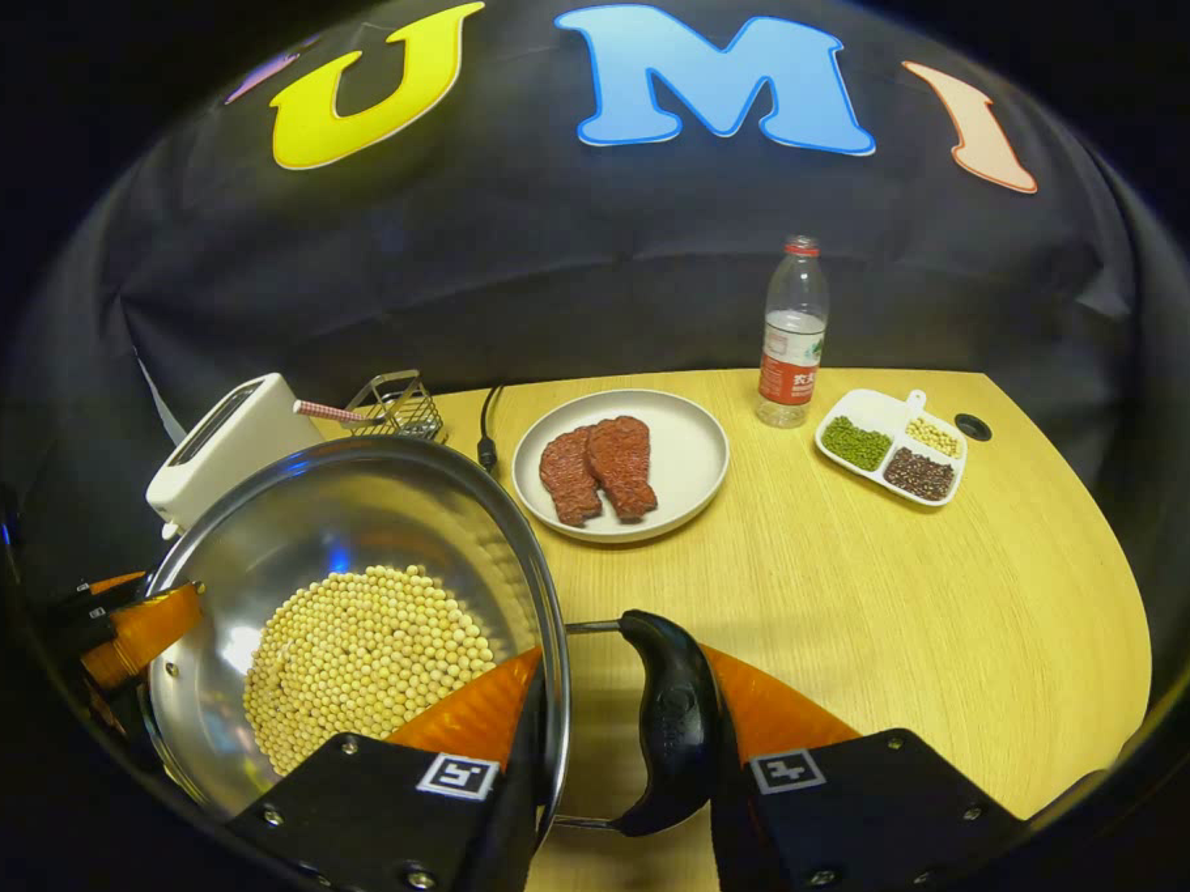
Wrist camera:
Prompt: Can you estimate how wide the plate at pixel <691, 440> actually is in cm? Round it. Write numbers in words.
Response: Twenty-one centimetres.

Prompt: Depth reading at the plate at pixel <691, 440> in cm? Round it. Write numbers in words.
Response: Forty-three centimetres.

